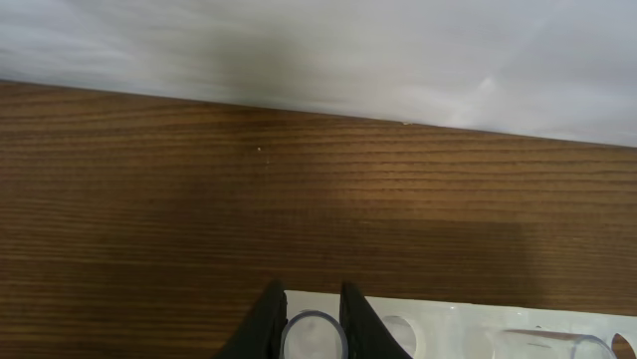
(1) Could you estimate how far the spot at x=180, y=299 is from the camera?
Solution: approximately 19.5cm
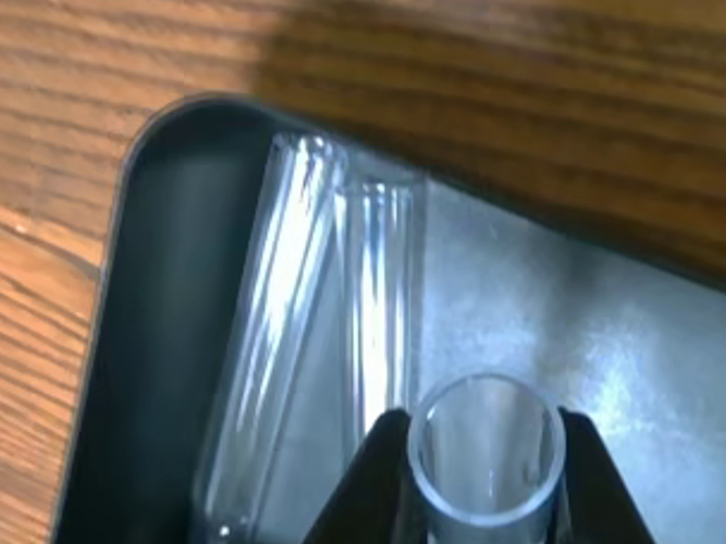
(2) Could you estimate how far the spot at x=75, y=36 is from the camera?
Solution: approximately 20.2cm
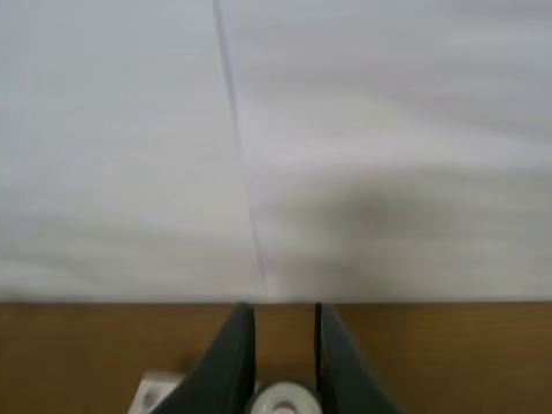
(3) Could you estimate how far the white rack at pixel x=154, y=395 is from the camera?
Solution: approximately 33.0cm
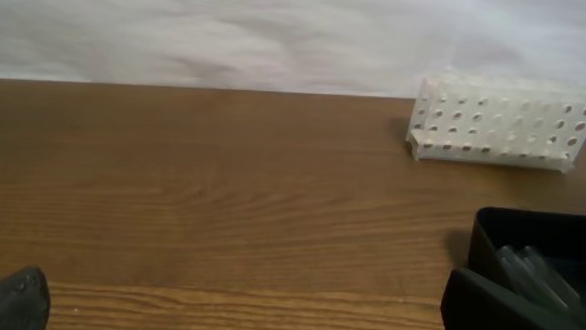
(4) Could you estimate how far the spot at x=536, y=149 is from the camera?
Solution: approximately 49.3cm
